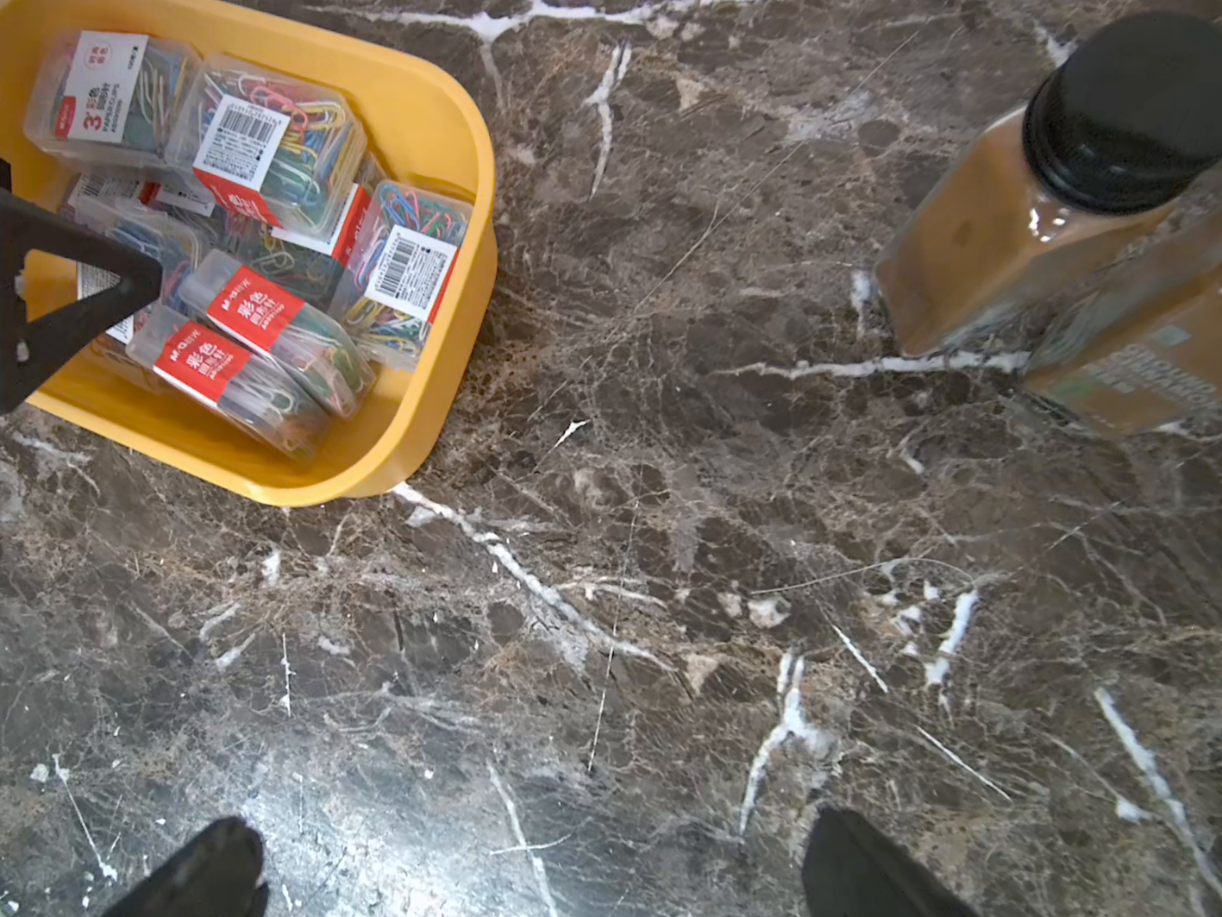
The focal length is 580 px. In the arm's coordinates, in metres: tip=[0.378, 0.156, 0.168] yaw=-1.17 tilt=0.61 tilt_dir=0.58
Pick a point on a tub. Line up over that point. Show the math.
Tub: pixel (426, 375)
Spot straight below the gripper: (582, 694)
Error right in the image ~ -0.052 m
Error up in the image ~ 0.109 m
Image right, in the arm's axes = (cos(yaw), sin(yaw)) = (cos(-1.17), sin(-1.17)) = (0.390, -0.921)
Image up, in the arm's axes = (-sin(yaw), cos(yaw)) = (0.921, 0.390)
Move = error right * image right + error up * image up = -0.052 * (0.390, -0.921) + 0.109 * (0.921, 0.390) = (0.080, 0.090) m
Target = tip + move = (0.378, 0.156) + (0.080, 0.090) = (0.458, 0.246) m
Length of the move = sqrt(0.080**2 + 0.090**2) = 0.120 m
Lined up before the move (within 0.02 m)? 0.120 >= 0.02, so no
